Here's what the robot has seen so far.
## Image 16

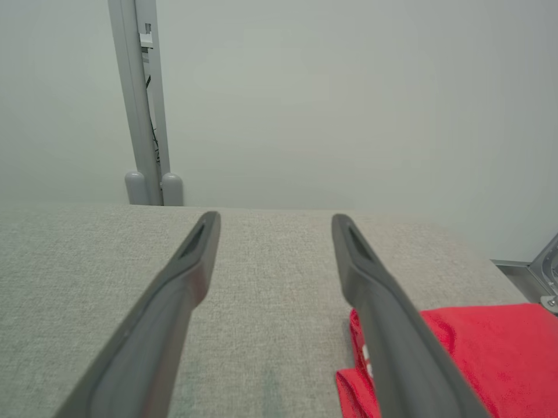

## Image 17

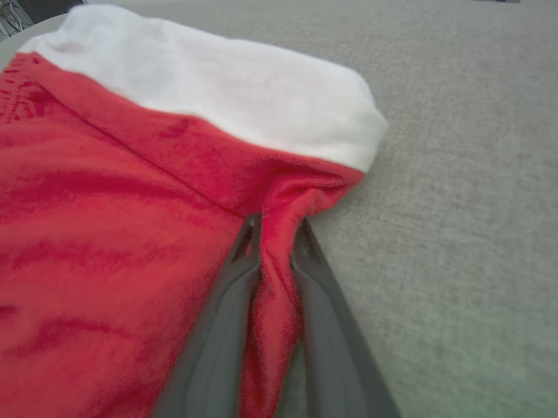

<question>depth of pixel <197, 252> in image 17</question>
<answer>roughly 8.9 cm</answer>
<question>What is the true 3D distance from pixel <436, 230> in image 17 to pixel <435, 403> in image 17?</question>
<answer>roughly 4.6 cm</answer>
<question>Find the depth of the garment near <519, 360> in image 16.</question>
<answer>roughly 17.7 cm</answer>
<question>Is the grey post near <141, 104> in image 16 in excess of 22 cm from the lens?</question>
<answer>yes</answer>
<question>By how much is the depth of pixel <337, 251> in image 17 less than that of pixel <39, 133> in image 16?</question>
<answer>40.9 cm</answer>
